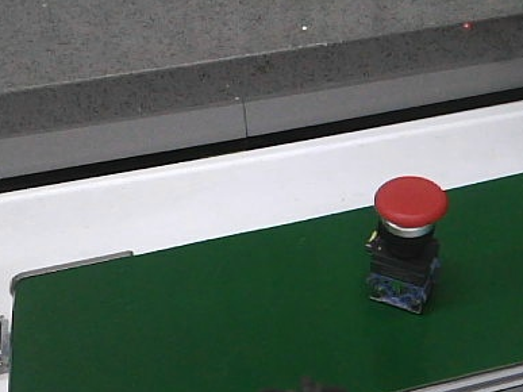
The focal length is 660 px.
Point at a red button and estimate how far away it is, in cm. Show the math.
Location: (410, 202)
Opposite edges: (375, 202), (447, 202)
Size in pixels = 447 − 375 = 72 px
Actual size ≈ 3.7 cm
Depth = focal length × actual size / size in pixels = 660 × 3.7 / 72 = 33.9 cm
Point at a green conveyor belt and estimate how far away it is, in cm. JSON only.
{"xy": [146, 354], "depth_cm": 38.4}
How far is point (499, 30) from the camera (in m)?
0.584
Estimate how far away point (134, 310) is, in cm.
40.7
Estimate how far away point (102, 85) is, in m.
0.544
